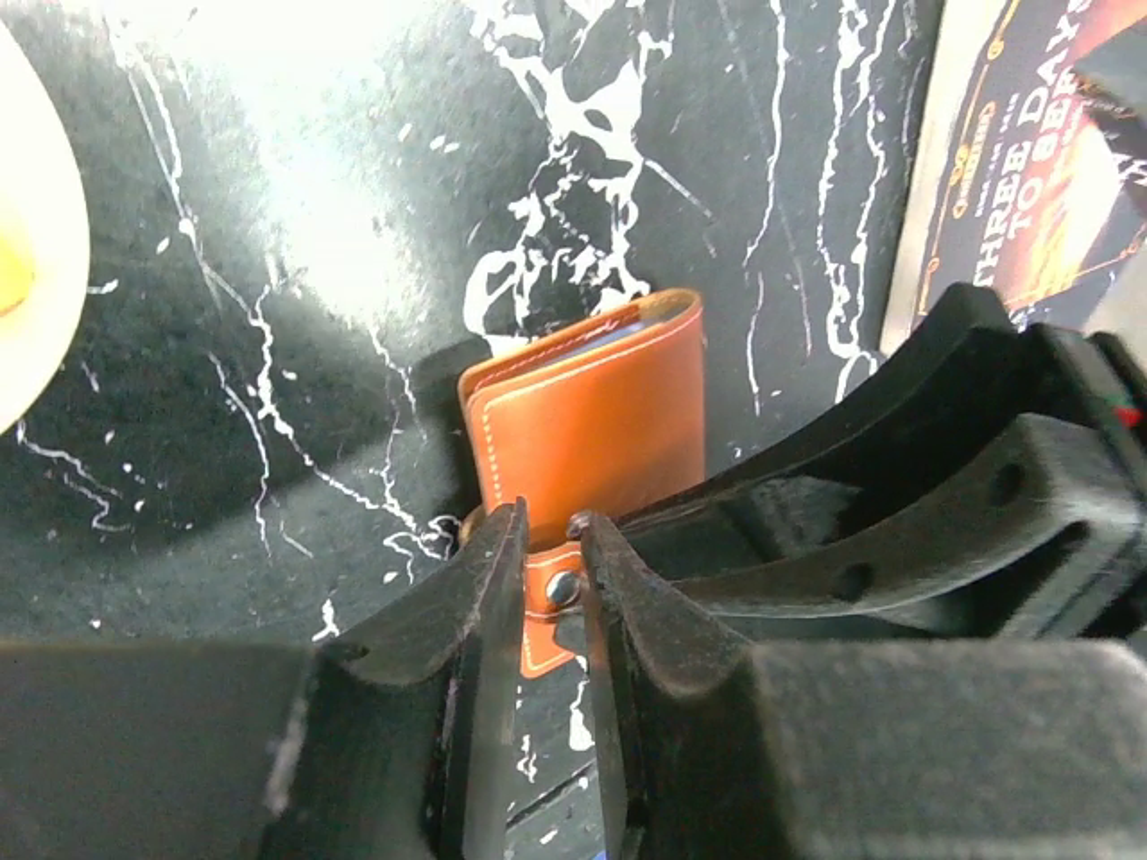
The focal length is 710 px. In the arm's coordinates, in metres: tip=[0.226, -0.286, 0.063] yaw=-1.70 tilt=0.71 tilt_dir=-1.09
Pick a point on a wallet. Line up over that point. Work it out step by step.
Wallet: pixel (583, 420)
Going straight down, the gripper lands at: (476, 460)
Error right in the image ≈ 0.030 m
Error up in the image ≈ 0.005 m
Image right, in the arm's axes = (cos(yaw), sin(yaw)) = (cos(-1.70), sin(-1.70)) = (-0.129, -0.992)
Image up, in the arm's axes = (-sin(yaw), cos(yaw)) = (0.992, -0.129)
Move = error right × image right + error up × image up = 0.030 × (-0.129, -0.992) + 0.005 × (0.992, -0.129) = (0.001, -0.030) m
Goal = tip + move = (0.226, -0.286) + (0.001, -0.030) = (0.227, -0.316) m
Length of the move = √(0.001² + (-0.030)²) = 0.030 m
Lined up before the move (within 0.02 m)? 0.030 ≥ 0.02, so no
